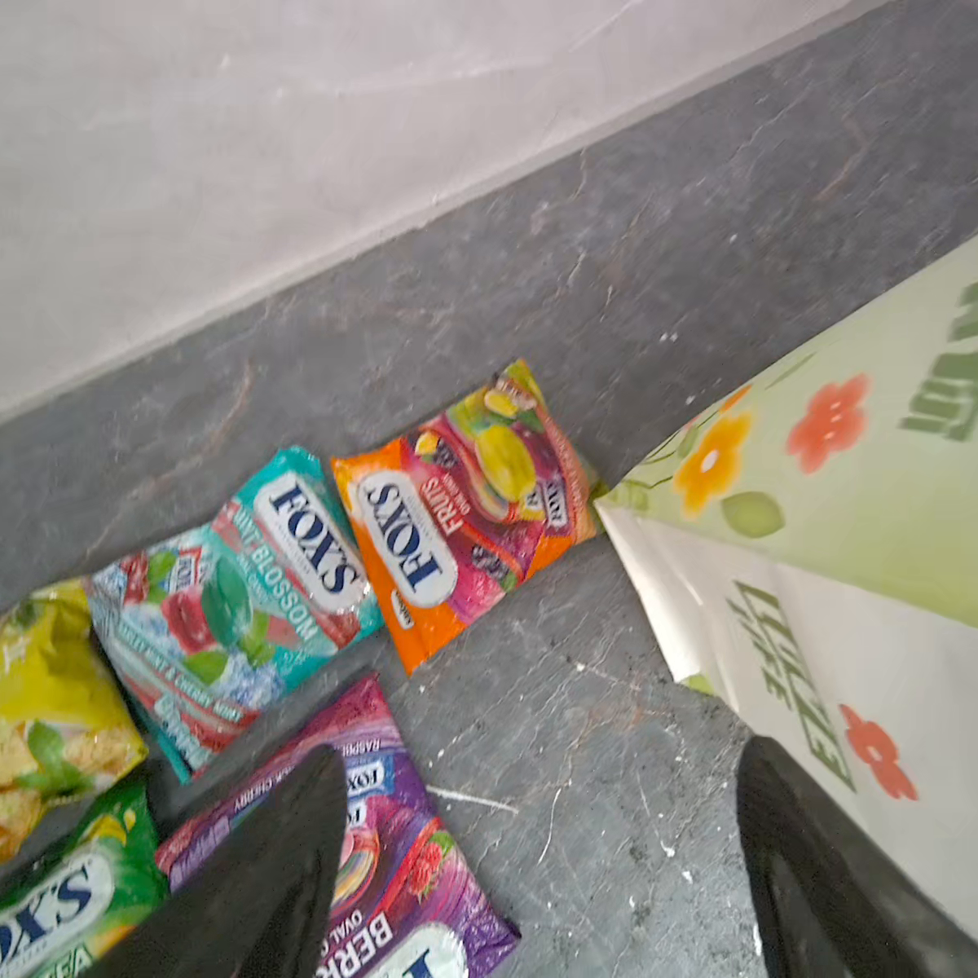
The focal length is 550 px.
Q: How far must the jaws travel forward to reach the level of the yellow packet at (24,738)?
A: 0.129 m
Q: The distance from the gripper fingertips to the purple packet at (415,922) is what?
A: 0.226 m
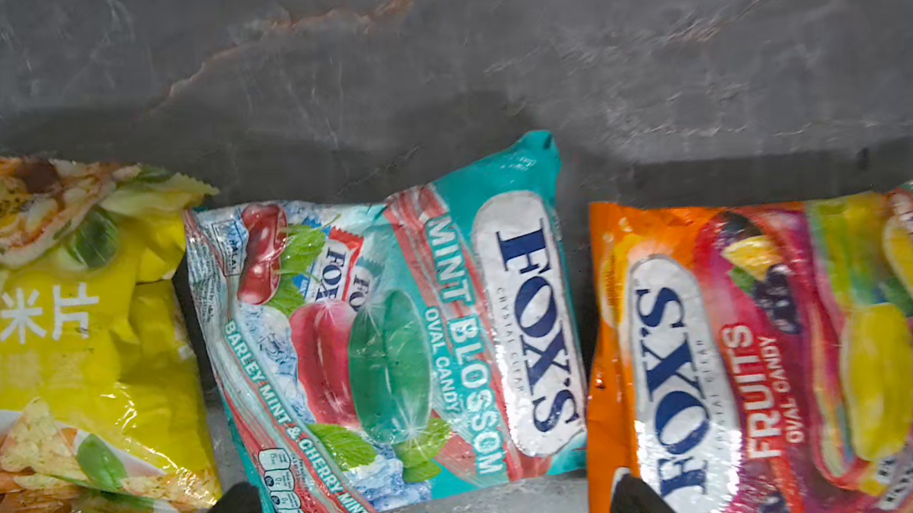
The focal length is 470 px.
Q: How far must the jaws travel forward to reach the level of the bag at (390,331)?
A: 0.079 m
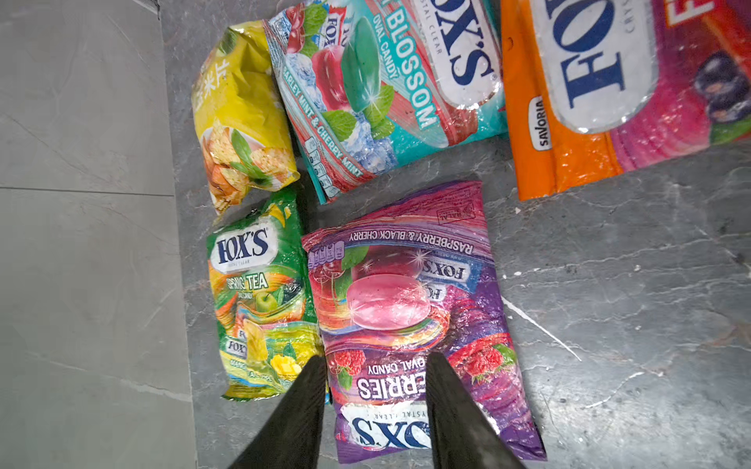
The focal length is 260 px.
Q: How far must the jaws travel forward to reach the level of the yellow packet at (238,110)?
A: 0.137 m
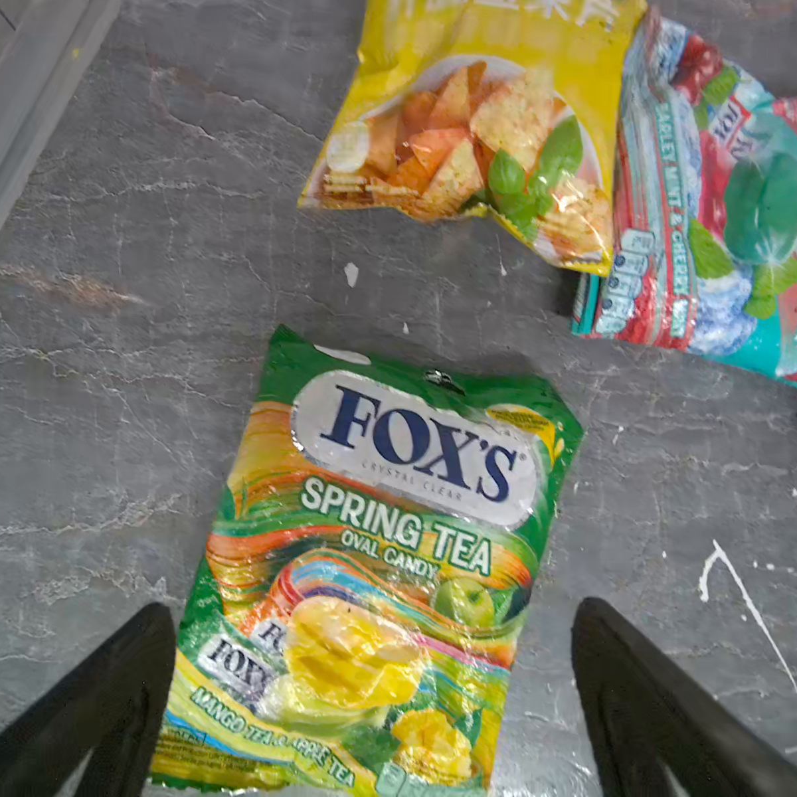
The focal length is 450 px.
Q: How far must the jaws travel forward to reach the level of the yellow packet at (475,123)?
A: 0.128 m
